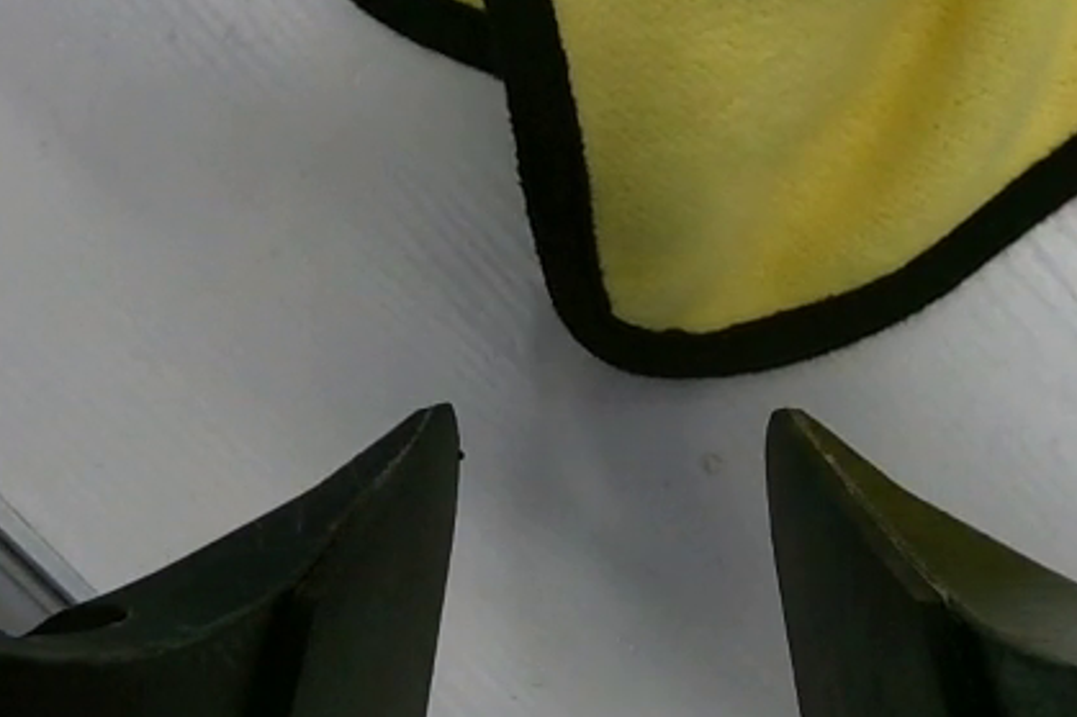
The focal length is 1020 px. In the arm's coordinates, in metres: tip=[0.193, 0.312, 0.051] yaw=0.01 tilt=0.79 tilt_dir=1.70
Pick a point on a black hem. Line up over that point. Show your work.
Black hem: pixel (407, 6)
Spot straight below the gripper: (639, 385)
Gap right in the picture ≈ -0.041 m
Gap up in the picture ≈ 0.068 m
Picture right, in the arm's axes = (cos(yaw), sin(yaw)) = (cos(0.01), sin(0.01)) = (1.000, 0.010)
Picture up, in the arm's axes = (-sin(yaw), cos(yaw)) = (-0.010, 1.000)
Move = gap right × picture right + gap up × picture up = -0.041 × (1.000, 0.010) + 0.068 × (-0.010, 1.000) = (-0.042, 0.068) m
Goal = tip + move = (0.193, 0.312) + (-0.042, 0.068) = (0.151, 0.380) m
Length of the move = √((-0.042)² + 0.068²) = 0.080 m
Lined up before moving (within 0.02 m)? 0.080 ≥ 0.02, so no
